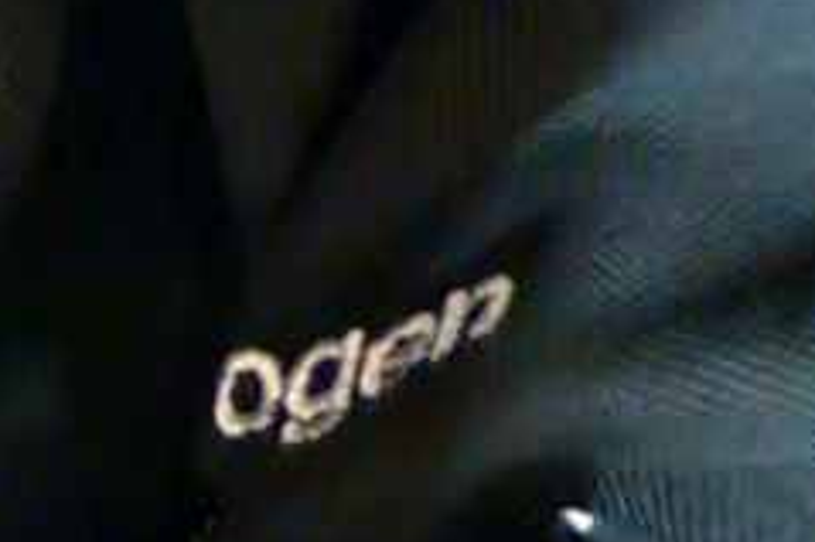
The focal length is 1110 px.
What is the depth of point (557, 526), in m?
0.09
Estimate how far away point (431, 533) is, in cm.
9.2
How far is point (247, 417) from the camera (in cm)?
8.5
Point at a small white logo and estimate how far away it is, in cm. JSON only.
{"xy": [342, 366], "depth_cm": 8.5}
